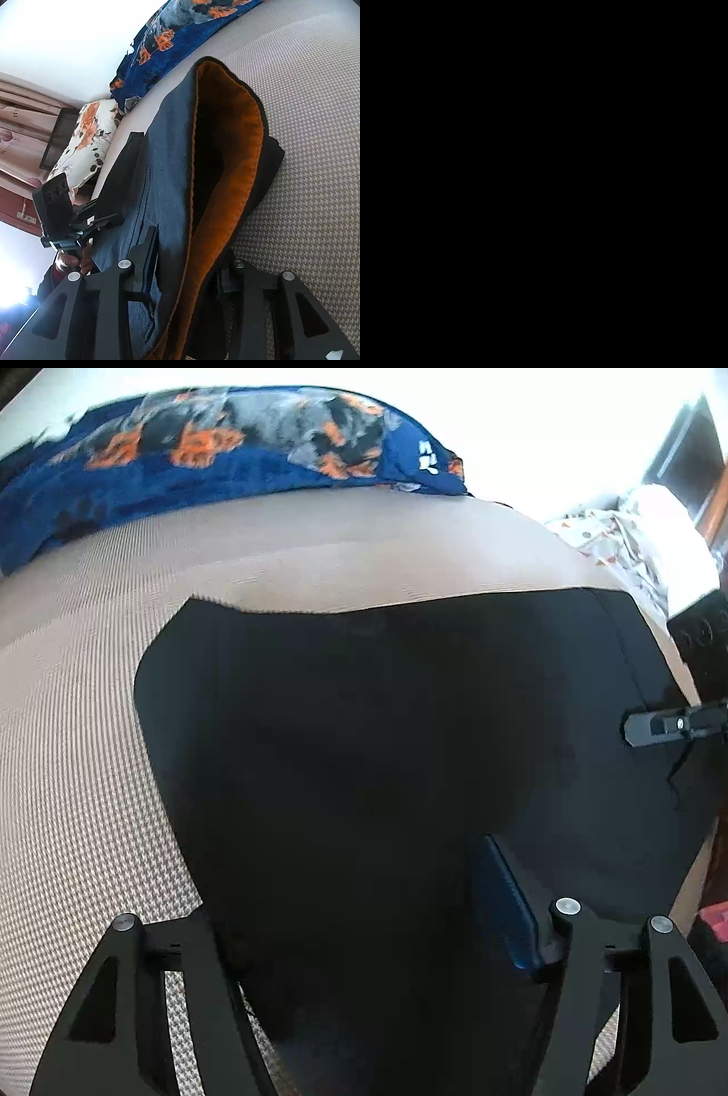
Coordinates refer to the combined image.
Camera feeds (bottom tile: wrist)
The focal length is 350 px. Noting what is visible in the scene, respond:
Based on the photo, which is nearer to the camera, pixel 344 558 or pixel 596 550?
pixel 344 558

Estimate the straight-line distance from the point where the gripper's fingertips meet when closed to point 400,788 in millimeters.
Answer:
22

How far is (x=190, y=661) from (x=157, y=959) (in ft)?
0.449

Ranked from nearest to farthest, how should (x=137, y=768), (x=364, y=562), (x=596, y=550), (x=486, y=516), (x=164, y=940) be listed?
(x=164, y=940)
(x=137, y=768)
(x=364, y=562)
(x=486, y=516)
(x=596, y=550)

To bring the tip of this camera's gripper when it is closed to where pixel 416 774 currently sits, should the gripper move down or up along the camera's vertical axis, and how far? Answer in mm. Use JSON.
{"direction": "up", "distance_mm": 22}

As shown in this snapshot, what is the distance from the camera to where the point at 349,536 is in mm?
284

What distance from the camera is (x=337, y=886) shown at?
0.115 meters

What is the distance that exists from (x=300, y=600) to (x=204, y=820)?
15.0cm

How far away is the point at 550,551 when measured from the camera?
44.6 cm

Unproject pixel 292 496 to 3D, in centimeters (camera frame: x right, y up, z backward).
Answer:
(-9.1, 28.1, -33.4)

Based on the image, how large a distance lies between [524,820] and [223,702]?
147mm

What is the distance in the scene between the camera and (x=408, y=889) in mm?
119

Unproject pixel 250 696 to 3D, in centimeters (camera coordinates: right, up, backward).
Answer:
(-5.2, 1.6, -15.1)

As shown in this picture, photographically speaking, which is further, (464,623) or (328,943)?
(464,623)

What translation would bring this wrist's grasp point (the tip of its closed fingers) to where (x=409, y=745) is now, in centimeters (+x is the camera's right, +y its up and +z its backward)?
(1.0, 3.5, -2.3)

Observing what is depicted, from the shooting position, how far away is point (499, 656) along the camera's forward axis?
0.184 metres

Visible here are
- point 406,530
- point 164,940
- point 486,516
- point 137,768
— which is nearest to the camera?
point 164,940

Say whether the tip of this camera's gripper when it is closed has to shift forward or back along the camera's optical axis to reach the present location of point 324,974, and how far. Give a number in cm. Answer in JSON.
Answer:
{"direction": "back", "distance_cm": 3.1}

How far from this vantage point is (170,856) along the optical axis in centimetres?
10.8

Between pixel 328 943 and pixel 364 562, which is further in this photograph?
pixel 364 562

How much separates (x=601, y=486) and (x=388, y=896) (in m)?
1.266

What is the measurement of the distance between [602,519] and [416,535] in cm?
85.3

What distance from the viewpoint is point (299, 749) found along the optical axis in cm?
14.1

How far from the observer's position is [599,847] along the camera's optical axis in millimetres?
141

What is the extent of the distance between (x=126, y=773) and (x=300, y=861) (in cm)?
8.4

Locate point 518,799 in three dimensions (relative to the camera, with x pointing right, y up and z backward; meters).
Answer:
(0.071, -0.031, -0.145)

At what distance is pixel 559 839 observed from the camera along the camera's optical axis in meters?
0.139
